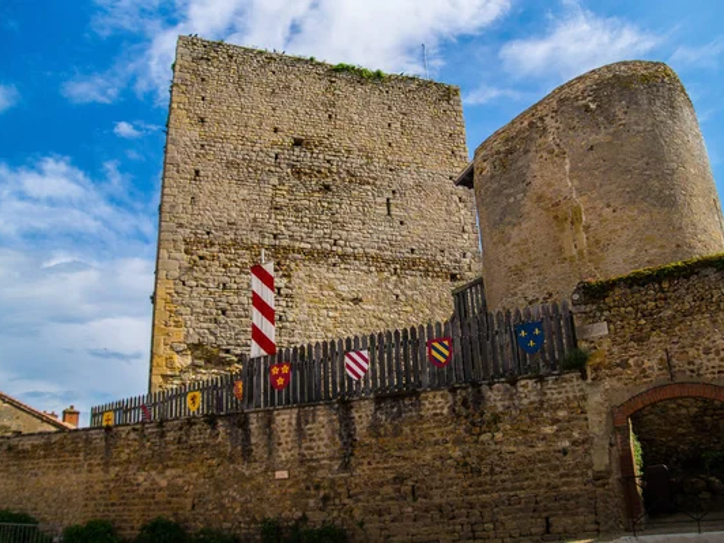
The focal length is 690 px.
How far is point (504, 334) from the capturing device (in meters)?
9.27

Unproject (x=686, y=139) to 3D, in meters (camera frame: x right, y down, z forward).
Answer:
(5.40, -2.20, 11.51)

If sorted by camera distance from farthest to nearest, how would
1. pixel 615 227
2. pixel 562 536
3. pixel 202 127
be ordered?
pixel 202 127 → pixel 615 227 → pixel 562 536

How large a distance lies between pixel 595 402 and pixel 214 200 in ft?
37.3

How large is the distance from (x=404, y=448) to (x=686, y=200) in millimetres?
6035

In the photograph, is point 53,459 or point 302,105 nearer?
point 53,459

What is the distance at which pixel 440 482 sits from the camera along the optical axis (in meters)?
8.87

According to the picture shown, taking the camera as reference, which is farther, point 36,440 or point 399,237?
point 399,237

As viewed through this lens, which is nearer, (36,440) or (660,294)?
(660,294)

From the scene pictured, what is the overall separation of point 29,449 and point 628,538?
10086 millimetres

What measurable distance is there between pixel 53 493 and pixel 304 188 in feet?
30.9

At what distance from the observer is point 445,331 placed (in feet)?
31.9

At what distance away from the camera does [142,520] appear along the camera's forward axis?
10.7 metres

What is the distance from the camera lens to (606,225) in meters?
11.2

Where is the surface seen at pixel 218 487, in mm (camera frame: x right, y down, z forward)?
(-2110, 3180, 10228)

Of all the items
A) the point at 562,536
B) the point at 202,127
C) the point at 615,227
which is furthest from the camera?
the point at 202,127

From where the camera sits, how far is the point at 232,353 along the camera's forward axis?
624 inches

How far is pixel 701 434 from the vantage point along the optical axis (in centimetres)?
939

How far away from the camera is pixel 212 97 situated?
715 inches

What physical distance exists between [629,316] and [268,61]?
13.6 m

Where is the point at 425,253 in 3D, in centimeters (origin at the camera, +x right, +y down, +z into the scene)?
(170, -48, 1869)

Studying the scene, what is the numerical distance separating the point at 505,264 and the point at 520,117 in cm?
280

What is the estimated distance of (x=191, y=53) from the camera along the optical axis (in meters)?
18.3
